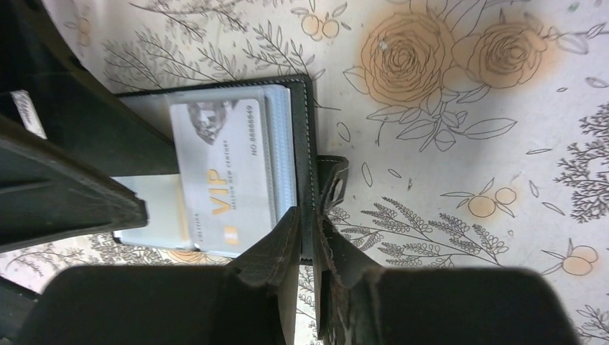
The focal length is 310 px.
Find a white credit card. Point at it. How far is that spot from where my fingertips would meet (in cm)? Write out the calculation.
Where the fingertips would meet: pixel (305, 214), depth ≈ 14.9 cm
White credit card: pixel (227, 182), depth ≈ 17.0 cm
Ahead = object depth - fingertip depth = 17.0 - 14.9 = 2.1 cm
Right of the fingertips ≈ -4.3 cm
Down from the fingertips ≈ -1.5 cm
Straight-line distance = √(ahead² + right² + down²) = √(2.1² + (-4.3)² + (-1.5)²) = 5.0 cm
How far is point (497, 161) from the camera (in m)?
0.140
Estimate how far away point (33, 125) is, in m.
0.223
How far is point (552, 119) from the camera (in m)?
0.130
